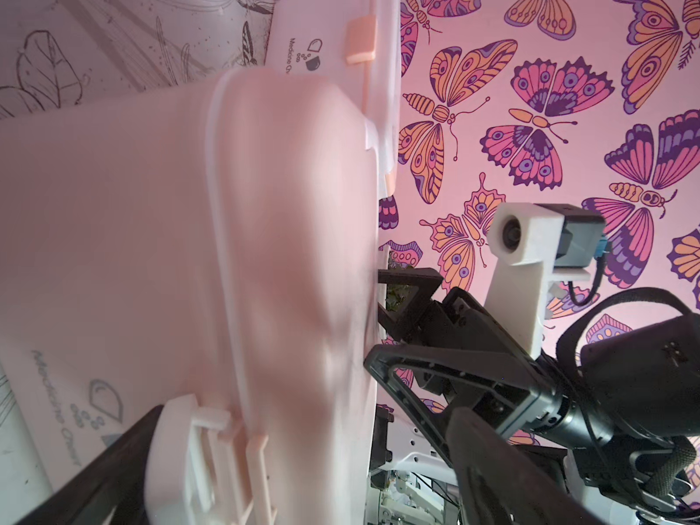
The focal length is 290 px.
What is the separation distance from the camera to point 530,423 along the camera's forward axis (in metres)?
0.209

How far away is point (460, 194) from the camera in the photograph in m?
0.673

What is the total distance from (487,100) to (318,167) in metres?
0.697

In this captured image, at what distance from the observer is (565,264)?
0.185 m

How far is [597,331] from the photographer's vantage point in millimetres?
660

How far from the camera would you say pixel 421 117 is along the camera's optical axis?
65.8 cm

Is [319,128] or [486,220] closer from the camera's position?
[319,128]

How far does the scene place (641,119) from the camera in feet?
1.963

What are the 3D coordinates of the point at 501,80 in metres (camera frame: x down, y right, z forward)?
(-0.343, 0.298, 0.624)

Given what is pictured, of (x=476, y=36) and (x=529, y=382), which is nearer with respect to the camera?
(x=529, y=382)

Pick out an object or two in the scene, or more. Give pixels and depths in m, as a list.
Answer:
- white latch (191, 454): 0.074 m

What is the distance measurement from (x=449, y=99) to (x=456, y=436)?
2.237 ft

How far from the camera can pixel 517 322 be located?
0.203 meters

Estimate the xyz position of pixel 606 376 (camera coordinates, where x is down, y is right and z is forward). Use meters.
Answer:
(0.068, 0.162, 0.211)

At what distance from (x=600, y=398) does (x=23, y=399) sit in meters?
0.324

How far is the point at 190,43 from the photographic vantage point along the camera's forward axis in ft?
0.724

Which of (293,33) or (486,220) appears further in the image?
(486,220)

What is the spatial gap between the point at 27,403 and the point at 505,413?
230 mm
